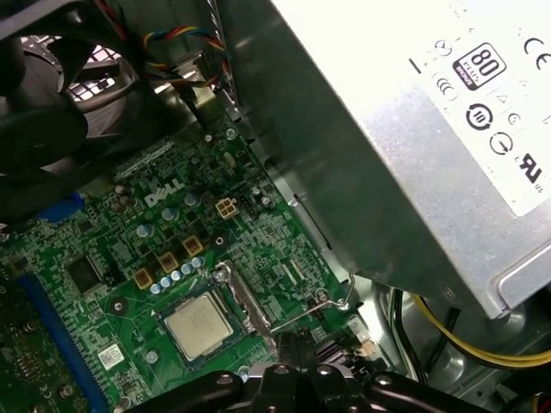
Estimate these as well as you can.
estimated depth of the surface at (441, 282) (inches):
3.6
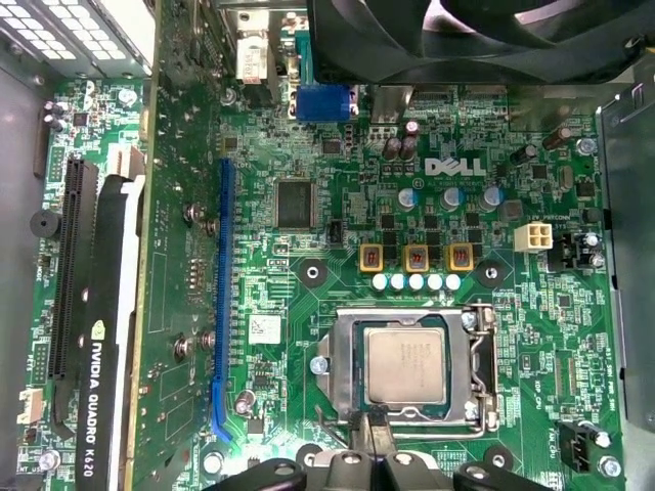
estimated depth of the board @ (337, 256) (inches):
6.8
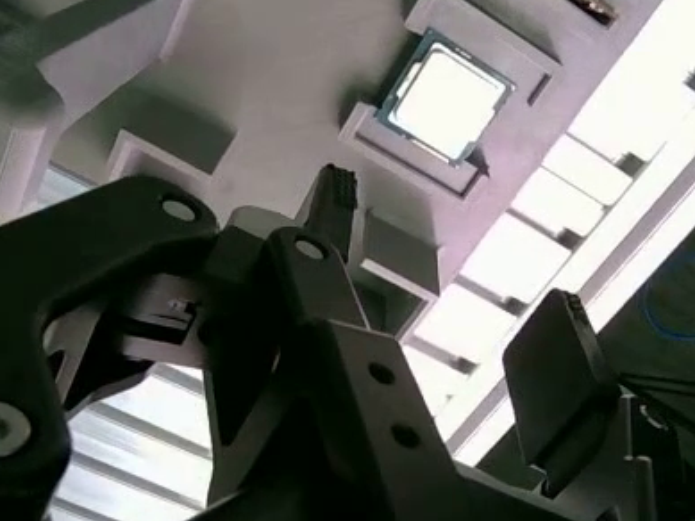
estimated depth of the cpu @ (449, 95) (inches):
10.0
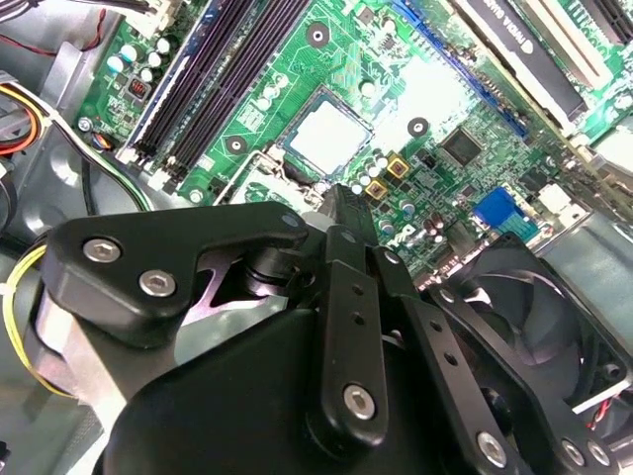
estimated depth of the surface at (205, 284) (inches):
3.9
